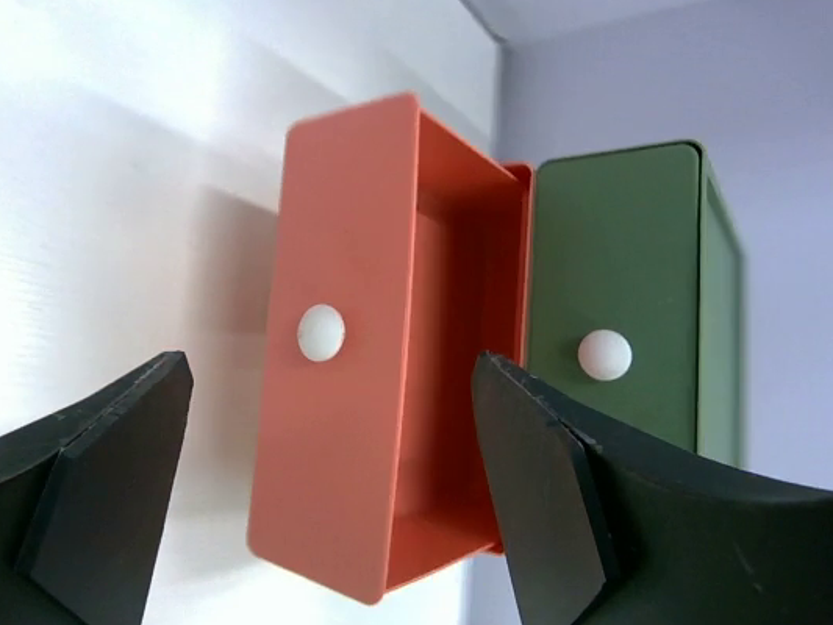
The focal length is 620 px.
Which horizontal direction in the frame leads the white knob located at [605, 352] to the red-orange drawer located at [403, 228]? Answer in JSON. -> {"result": "left"}
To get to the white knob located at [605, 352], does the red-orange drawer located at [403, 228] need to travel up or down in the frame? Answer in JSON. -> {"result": "down"}
